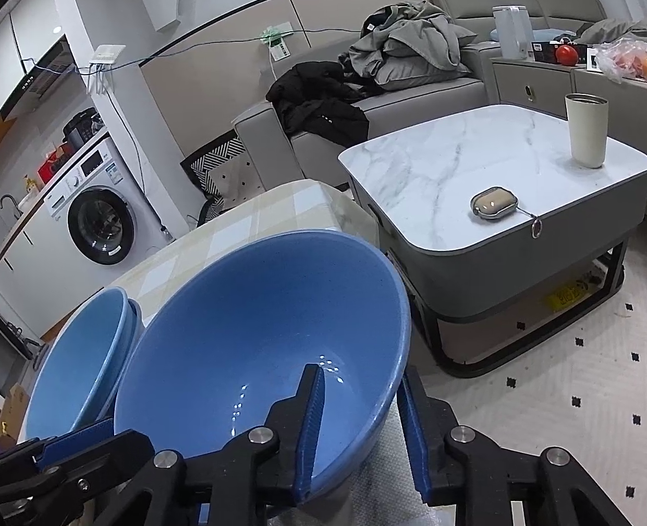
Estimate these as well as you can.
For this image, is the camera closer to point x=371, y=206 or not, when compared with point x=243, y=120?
yes
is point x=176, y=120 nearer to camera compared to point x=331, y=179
no
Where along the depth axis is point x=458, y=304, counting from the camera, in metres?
0.49 m
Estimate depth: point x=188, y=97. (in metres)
1.91 m
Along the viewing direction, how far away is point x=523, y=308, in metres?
0.71 m
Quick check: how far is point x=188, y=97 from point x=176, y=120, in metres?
0.19 m
